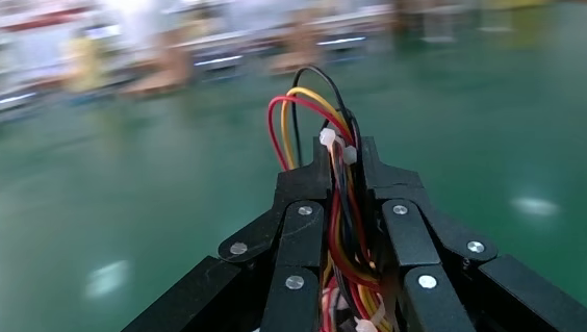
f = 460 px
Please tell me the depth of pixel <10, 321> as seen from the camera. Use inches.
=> 86.6in.
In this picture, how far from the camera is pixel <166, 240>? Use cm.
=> 266.8cm.
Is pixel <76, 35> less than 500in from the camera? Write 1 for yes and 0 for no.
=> 1
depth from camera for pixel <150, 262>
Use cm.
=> 249.0cm.
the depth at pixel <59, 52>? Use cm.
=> 561.4cm.
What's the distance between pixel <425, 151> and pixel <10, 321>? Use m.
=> 2.591m.
